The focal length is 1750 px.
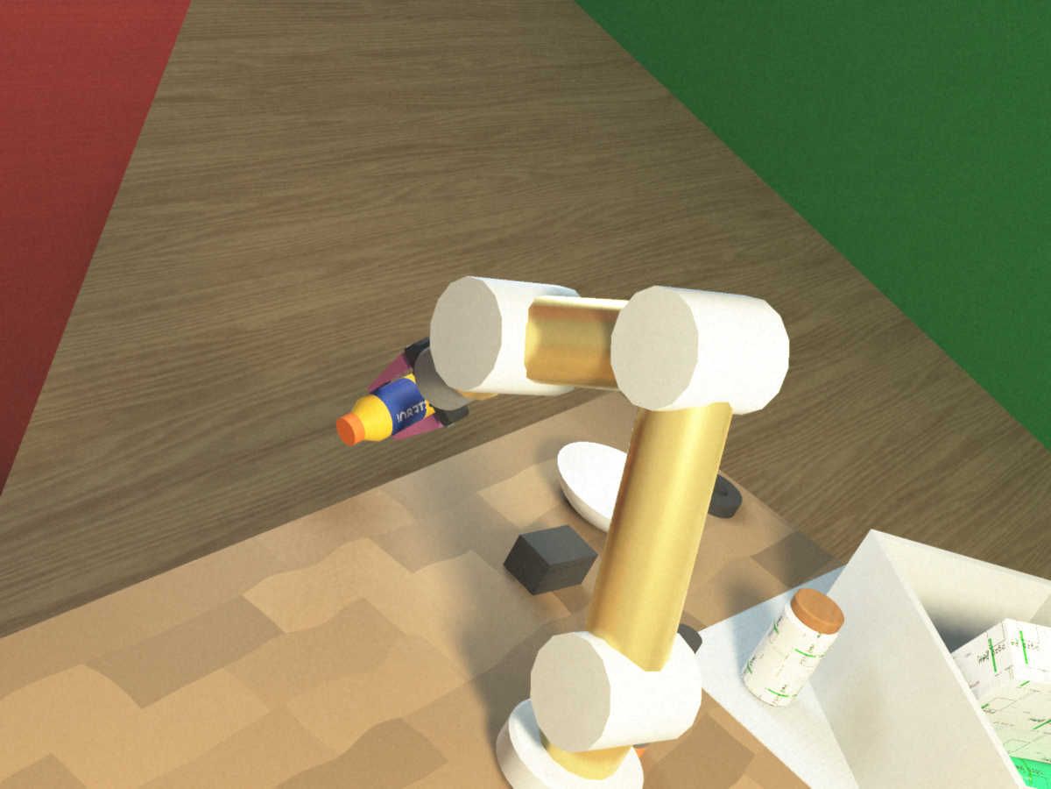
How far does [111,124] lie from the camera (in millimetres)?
2206

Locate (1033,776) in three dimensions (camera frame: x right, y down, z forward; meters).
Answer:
(0.516, 0.388, 1.777)

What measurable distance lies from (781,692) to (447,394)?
48.1cm

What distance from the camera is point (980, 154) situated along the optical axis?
210.14 inches

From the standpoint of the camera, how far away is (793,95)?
19.497 feet

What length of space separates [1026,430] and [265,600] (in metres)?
3.949

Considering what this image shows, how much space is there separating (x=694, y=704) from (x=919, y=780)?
302 millimetres

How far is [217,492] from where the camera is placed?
3068 mm

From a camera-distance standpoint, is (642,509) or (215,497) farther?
(215,497)

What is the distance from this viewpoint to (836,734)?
71.49 inches

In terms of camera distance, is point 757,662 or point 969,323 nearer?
point 757,662

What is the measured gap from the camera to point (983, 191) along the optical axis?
5322 millimetres

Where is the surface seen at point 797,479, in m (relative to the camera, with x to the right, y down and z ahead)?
(0.647, 0.203, 4.164)

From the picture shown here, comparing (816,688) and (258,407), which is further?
(258,407)

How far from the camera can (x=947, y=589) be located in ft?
6.281

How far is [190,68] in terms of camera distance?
180.55 inches

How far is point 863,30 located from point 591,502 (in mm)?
4091
